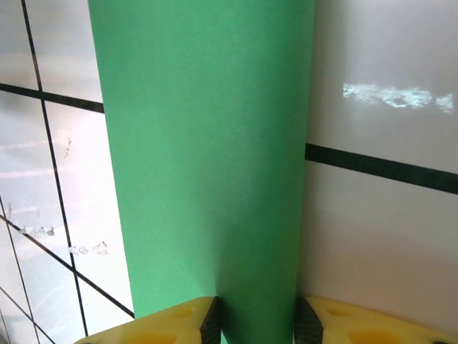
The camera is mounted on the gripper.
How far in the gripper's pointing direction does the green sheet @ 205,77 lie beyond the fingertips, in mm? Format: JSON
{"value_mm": 9}
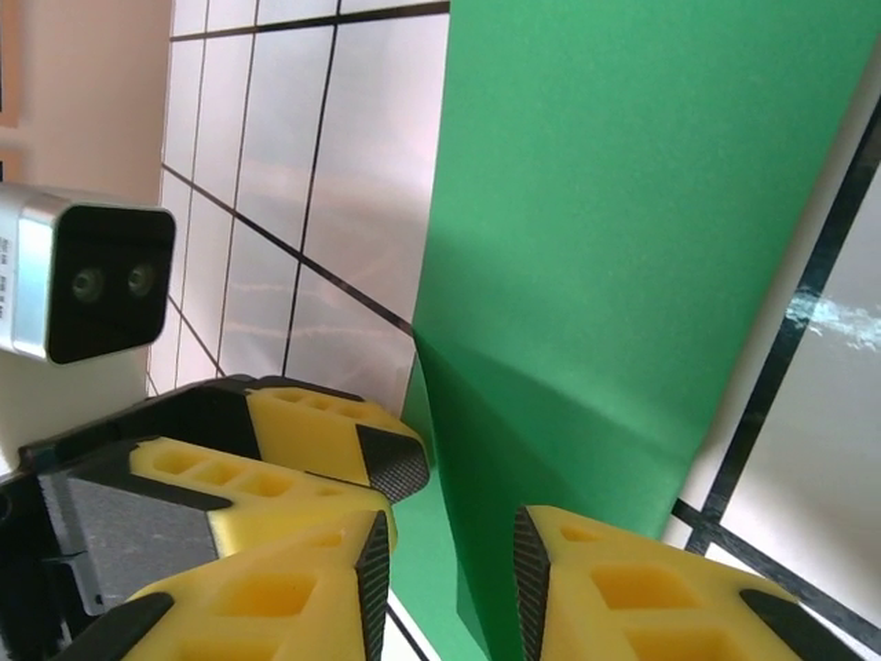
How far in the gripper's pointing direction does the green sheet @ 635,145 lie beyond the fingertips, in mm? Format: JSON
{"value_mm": 55}
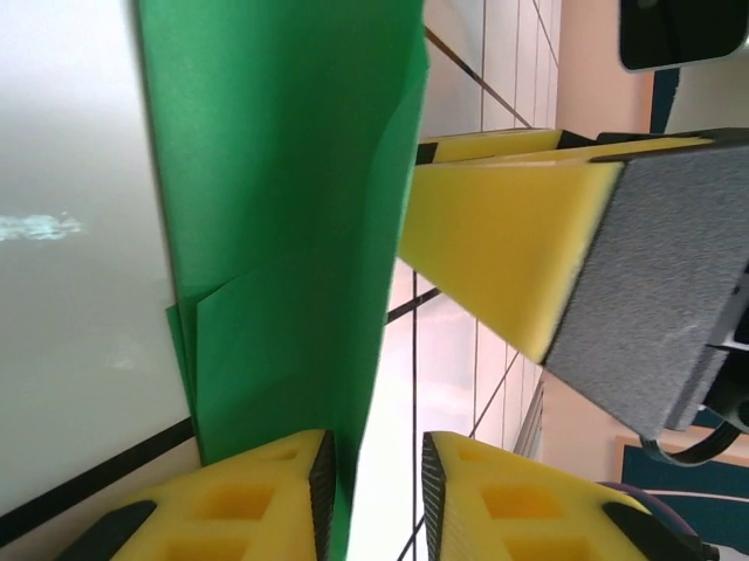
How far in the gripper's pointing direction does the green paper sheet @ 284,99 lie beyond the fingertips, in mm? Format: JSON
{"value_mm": 28}
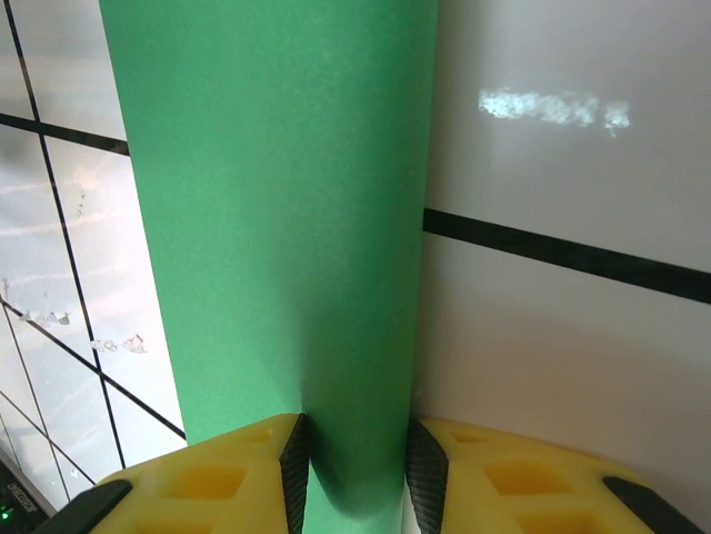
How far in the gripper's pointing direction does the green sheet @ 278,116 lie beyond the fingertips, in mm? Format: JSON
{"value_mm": 10}
